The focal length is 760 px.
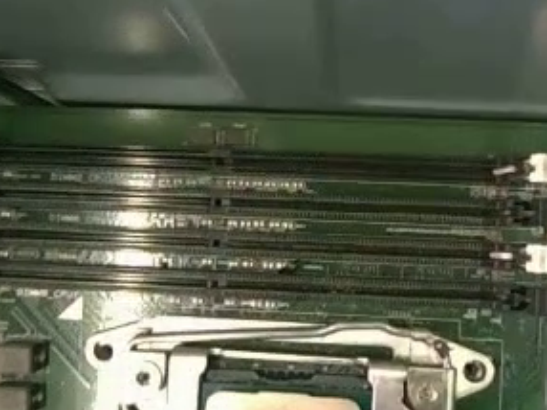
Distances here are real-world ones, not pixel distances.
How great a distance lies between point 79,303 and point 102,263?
1.2 centimetres

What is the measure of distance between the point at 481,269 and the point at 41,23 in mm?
115

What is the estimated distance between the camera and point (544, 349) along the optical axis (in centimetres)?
18.6

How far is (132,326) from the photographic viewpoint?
194mm

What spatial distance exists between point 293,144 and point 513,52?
0.07 m

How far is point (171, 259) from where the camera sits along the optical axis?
193mm

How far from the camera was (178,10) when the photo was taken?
0.400 ft

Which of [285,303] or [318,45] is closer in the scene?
[318,45]

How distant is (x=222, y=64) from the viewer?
157 millimetres

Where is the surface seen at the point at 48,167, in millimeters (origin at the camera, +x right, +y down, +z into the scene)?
(-58, -10, 197)

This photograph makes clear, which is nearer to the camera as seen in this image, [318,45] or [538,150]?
[318,45]

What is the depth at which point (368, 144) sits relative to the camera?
0.19 meters

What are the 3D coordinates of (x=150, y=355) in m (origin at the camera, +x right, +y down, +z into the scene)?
(-0.031, 0.037, 0.189)

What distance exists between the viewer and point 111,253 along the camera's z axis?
195mm

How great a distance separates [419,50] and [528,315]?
8.3 cm

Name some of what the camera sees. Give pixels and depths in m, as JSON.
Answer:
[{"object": "cpu cover", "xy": [282, 351], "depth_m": 0.189}]

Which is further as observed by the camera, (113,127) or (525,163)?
(113,127)

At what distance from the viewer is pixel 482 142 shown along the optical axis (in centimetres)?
18.8
